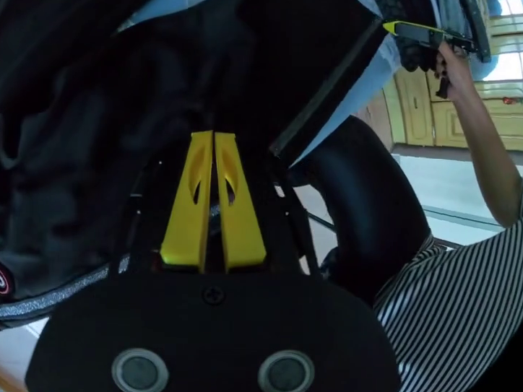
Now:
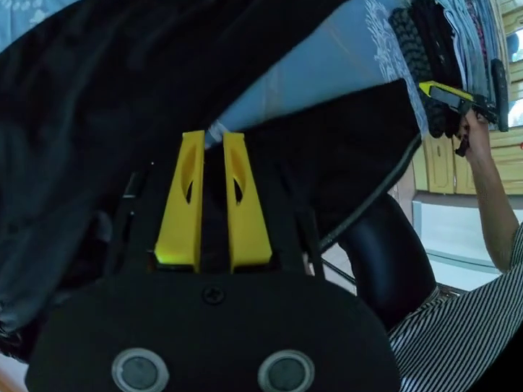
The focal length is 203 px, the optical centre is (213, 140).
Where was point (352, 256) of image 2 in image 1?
[326, 195]
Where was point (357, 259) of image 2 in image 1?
[331, 198]
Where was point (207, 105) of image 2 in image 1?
[116, 4]
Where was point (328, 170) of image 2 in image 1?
[274, 73]
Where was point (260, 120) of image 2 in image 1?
[179, 16]
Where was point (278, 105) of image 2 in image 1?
[203, 3]
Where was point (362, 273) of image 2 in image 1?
[341, 215]
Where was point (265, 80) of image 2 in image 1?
out of view
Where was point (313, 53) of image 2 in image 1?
out of view
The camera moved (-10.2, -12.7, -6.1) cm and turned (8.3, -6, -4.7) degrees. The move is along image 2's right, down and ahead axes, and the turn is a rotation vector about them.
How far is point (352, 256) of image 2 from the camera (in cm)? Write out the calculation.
In image 1: (326, 195)
Lens distortion: too large to triangulate
Depth by eye ≈ 52.1 cm
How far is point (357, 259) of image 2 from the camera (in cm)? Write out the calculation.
In image 1: (331, 198)
Lens distortion: too large to triangulate
Depth by eye ≈ 49.9 cm
